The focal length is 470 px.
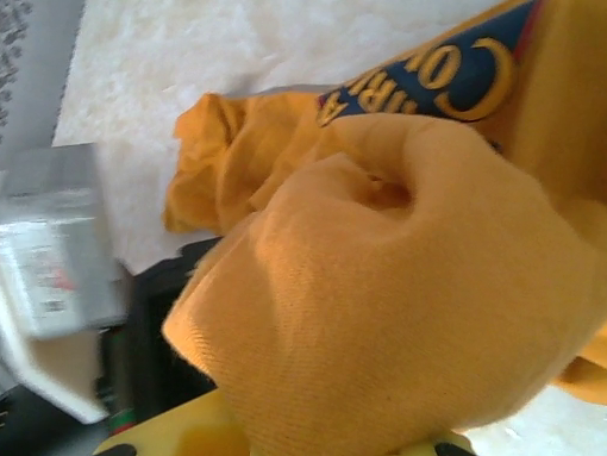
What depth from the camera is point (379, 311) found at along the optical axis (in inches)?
2.86

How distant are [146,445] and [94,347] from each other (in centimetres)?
10.0

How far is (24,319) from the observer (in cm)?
11.6

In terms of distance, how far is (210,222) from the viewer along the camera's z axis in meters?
0.369

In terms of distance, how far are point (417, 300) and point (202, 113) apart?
0.326 meters

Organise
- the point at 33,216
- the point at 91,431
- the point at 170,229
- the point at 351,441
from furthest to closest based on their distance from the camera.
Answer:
1. the point at 170,229
2. the point at 91,431
3. the point at 33,216
4. the point at 351,441

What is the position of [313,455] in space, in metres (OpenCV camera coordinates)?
(0.001, 0.029, 0.061)

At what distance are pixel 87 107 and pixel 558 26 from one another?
0.513 metres

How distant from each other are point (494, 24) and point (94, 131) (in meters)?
0.461

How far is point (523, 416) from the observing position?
0.844 ft

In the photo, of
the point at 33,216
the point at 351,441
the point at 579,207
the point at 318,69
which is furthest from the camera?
the point at 318,69

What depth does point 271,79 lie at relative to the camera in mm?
385

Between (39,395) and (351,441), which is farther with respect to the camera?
(39,395)

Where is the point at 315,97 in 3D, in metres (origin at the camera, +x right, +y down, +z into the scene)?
(0.009, -0.095, 0.340)

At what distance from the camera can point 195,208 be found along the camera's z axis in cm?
37.6

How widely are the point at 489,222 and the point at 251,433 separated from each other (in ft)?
0.171

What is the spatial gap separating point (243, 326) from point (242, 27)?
15.49 inches

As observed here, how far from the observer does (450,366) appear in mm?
71

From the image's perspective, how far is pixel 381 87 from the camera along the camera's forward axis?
269 millimetres

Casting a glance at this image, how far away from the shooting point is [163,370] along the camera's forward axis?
0.143 metres

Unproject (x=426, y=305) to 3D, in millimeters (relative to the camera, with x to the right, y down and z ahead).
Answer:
(19, 12, 74)

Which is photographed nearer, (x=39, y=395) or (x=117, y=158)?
(x=39, y=395)

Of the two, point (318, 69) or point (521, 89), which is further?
point (318, 69)
